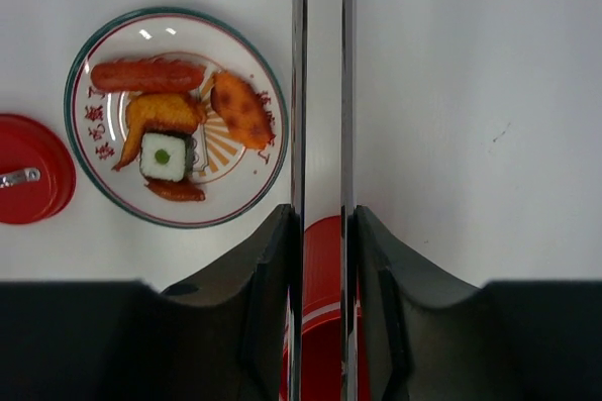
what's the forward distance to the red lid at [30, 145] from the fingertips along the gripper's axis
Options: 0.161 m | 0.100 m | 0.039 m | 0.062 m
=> 0.161 m
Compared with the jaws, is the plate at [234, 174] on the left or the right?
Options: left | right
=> left
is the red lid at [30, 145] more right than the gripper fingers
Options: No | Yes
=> No
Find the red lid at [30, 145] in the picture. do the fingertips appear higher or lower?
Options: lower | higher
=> lower
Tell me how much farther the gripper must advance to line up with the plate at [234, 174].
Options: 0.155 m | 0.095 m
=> 0.155 m
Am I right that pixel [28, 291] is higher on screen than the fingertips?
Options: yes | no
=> no
